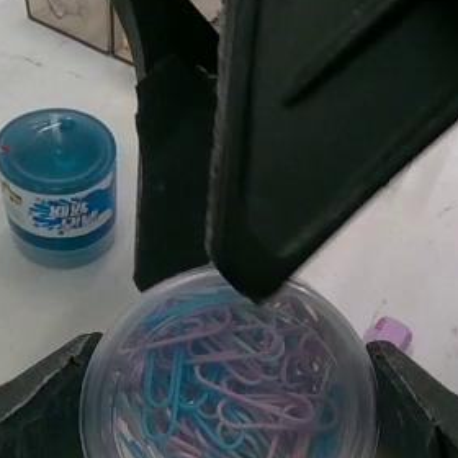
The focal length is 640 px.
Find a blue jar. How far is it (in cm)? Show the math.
Position in the image: (54, 154)
Edge pixels: (54, 110), (54, 265)
Size in the image = 265 − 110 = 155 px
Physical size ≈ 8.8 cm
Distance from the camera = focal length × physical size / size in the image = 640 × 8.8 / 155 = 36.3 cm
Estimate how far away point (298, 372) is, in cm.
12.3
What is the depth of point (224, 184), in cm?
10.8
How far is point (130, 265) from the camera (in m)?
0.394
